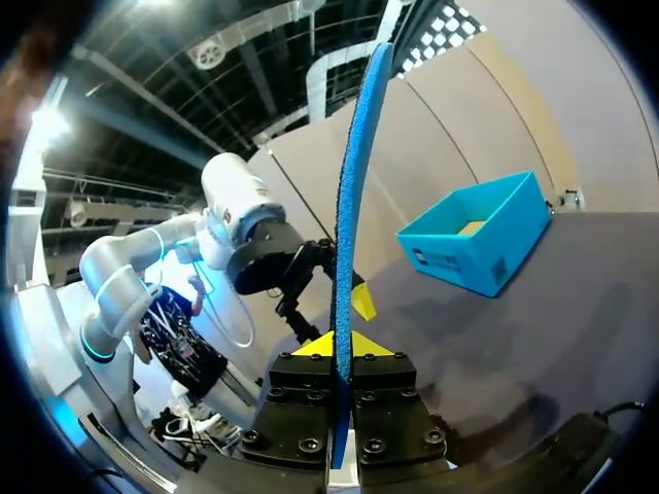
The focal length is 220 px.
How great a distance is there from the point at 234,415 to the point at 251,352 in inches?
33.62

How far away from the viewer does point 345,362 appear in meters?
0.085

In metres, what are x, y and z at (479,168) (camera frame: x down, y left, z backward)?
(-0.767, -1.218, -1.573)

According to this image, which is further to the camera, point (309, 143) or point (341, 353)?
point (309, 143)

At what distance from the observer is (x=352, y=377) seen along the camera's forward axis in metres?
0.075

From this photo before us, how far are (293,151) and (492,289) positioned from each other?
5.416ft

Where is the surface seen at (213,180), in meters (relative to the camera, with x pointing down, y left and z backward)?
(-0.122, 0.220, -0.303)

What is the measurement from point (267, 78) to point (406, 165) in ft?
13.395

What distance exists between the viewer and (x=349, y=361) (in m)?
0.086

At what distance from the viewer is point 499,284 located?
1.125 feet

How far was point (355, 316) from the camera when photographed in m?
0.685

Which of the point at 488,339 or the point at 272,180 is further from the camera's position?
the point at 272,180

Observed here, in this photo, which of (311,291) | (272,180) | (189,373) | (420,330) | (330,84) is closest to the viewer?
(420,330)

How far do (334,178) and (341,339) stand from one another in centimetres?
171.2

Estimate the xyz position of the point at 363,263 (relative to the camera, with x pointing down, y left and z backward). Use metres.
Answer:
(0.087, -0.159, -1.736)

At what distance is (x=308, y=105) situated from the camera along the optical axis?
4.816 m

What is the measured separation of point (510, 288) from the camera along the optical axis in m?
0.329

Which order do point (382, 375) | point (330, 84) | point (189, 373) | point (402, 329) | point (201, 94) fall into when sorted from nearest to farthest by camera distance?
point (382, 375) → point (402, 329) → point (189, 373) → point (201, 94) → point (330, 84)

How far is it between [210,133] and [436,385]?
5.813 m

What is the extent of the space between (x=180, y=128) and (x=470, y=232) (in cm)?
529.3

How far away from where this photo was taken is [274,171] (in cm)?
154.4

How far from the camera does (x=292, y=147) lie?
61.43 inches

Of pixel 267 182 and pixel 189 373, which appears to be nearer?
pixel 189 373
